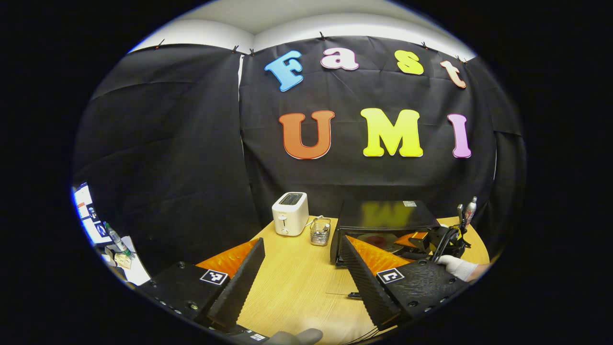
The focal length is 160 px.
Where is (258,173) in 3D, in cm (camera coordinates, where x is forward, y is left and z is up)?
(89.2, 28.5, 1.2)

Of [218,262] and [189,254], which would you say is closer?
[218,262]

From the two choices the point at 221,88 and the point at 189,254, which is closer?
the point at 189,254

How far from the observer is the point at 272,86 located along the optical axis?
0.76m

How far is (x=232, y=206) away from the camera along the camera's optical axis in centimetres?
77.9

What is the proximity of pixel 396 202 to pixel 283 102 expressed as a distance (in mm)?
797

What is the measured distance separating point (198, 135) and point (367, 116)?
0.85 meters

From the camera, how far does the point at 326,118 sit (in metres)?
0.74

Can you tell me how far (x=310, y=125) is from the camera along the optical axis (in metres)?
0.77

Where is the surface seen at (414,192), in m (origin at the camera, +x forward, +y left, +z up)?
(0.667, -0.581, -0.103)

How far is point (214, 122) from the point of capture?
649 millimetres

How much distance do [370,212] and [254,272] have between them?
1.388ft

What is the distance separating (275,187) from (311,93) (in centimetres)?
64.6

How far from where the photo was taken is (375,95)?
2.130 ft

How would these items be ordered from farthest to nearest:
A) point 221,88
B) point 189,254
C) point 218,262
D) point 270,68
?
point 270,68 → point 221,88 → point 189,254 → point 218,262

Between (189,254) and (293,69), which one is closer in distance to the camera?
(189,254)

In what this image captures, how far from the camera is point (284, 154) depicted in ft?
2.74

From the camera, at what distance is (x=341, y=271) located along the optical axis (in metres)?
0.39

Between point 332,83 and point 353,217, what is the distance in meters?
0.76

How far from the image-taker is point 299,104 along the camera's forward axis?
76.0cm

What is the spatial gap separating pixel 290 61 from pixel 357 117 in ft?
1.92

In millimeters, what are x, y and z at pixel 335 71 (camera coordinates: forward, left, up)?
(661, -168, 661)

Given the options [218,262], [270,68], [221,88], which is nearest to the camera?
[218,262]
